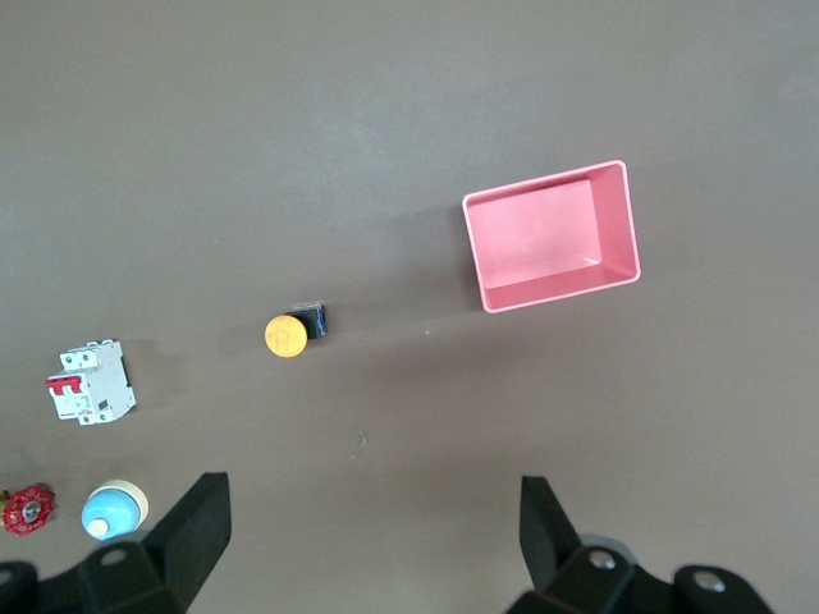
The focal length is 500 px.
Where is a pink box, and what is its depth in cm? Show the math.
Pixel: (553, 237)
Opposite edges: (473, 254), (631, 220)
Apparent span = √((631 − 473)² + (254 − 220)²) = 162 px
Actual span ≈ 15.1 cm
Depth = focal length × actual span / apparent span = 500 × 15.1 / 162 = 46.6 cm
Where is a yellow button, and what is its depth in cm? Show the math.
Pixel: (286, 333)
Opposite edges: (286, 315), (286, 357)
Apparent span = 357 − 315 = 42 px
Actual span ≈ 3.8 cm
Depth = focal length × actual span / apparent span = 500 × 3.8 / 42 = 45.2 cm
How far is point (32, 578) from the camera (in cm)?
10.8
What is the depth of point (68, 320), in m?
0.524
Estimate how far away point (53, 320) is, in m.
0.524
